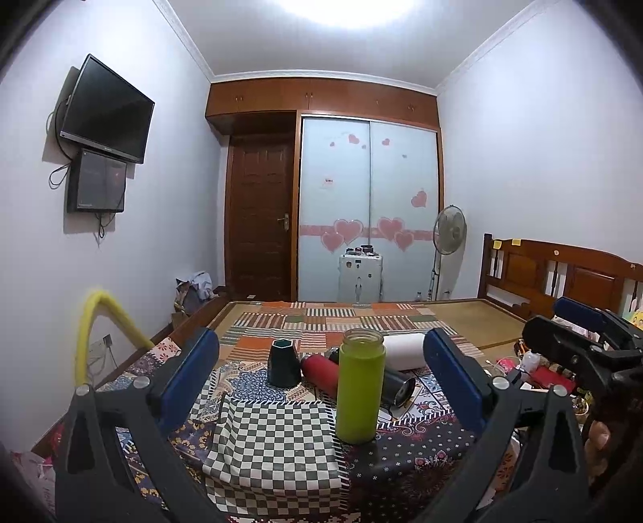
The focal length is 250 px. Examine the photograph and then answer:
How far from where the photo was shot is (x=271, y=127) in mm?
2590

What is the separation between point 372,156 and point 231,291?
2.33 m

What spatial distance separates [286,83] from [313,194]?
1288 mm

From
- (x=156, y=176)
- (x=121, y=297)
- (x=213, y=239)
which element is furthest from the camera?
(x=213, y=239)

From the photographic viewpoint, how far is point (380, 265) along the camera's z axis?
2.05 metres

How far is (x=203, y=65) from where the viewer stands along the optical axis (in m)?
1.69

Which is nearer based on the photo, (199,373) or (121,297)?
(199,373)

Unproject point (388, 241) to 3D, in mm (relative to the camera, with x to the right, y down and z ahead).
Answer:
(662, -179, 2422)

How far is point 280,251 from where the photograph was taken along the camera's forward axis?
2991 millimetres

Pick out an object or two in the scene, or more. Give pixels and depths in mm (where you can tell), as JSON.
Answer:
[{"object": "red cup", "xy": [320, 370], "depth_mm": 442}, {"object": "striped quilt", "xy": [342, 318], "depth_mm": 1358}, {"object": "yellow tube", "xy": [84, 332]}, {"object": "green cup", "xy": [359, 386], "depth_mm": 286}, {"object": "dark hexagonal cup", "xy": [283, 363], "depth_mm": 458}, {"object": "checked cloth", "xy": [273, 447], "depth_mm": 285}]

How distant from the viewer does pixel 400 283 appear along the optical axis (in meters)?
2.47

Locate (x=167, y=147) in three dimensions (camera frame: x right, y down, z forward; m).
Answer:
(-1.230, -0.886, 1.538)

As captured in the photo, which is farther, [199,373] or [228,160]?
[228,160]

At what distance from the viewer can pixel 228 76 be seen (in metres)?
2.02

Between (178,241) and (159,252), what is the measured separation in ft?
1.12

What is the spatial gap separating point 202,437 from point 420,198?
8.496 feet

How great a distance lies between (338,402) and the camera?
308mm

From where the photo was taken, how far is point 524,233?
1242mm
